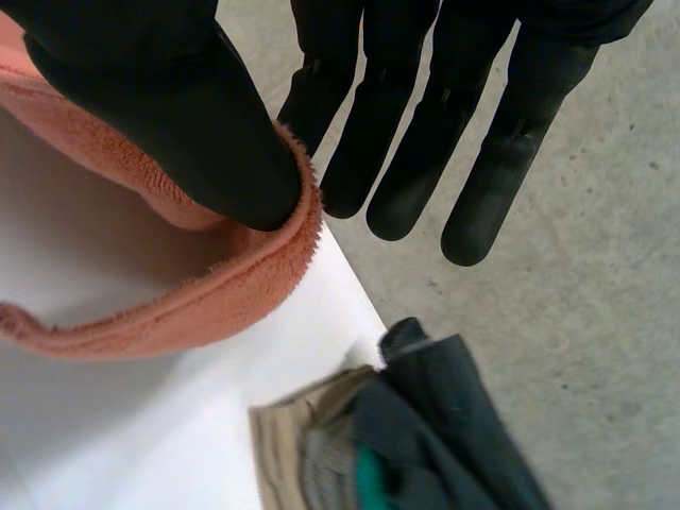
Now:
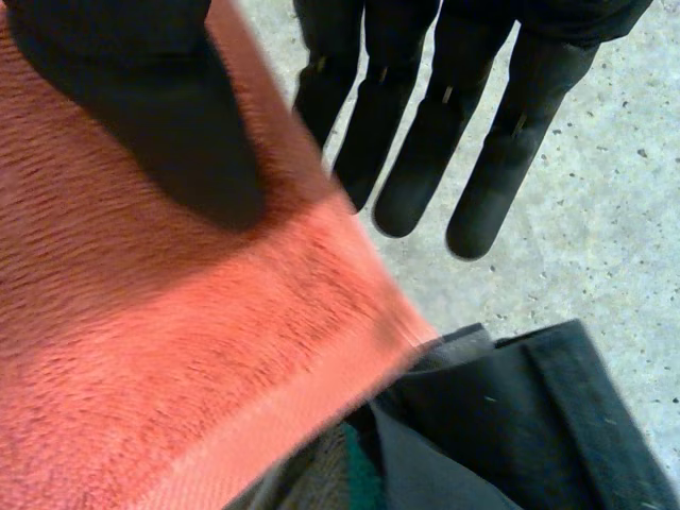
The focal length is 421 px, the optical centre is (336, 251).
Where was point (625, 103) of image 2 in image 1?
[632, 127]
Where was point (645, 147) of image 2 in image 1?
[656, 160]
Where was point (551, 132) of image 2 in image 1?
[568, 157]
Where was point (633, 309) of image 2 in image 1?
[660, 296]
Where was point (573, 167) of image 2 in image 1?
[589, 184]
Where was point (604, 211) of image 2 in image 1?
[622, 217]
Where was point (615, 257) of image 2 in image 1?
[637, 254]
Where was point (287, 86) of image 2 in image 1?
hidden
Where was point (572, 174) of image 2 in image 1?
[589, 190]
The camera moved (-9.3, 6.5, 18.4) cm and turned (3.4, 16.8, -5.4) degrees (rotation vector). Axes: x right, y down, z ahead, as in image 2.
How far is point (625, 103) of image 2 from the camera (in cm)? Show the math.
Match in image 1: (632, 127)
Lens distortion: small
Without the rotation = (632, 127) rotated by (-3.4, -16.8, 5.4) degrees = (480, 188)
Disparity in x = 480 − 625 = -145 px
Pixels from centre = 480 − 336 = 144 px
Depth = (focal length × move right − pixels from centre × move ahead) ÷ disparity = (421 × (-9.3) − 144 × 18.4) ÷ (-145) = (-3915.3 − 2649.6) ÷ (-145) = -6564.9 ÷ (-145) = 45.3 cm
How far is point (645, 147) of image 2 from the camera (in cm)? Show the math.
Match in image 1: (656, 160)
Lens distortion: small
Without the rotation = (656, 160) rotated by (-3.4, -16.8, 5.4) degrees = (496, 218)
Disparity in x = 496 − 645 = -149 px
Pixels from centre = 496 − 336 = 160 px
Depth = (focal length × move right − pixels from centre × move ahead) ÷ disparity = (421 × (-9.3) − 160 × 18.4) ÷ (-149) = (-3915.3 − 2944) ÷ (-149) = -6859.3 ÷ (-149) = 46.0 cm
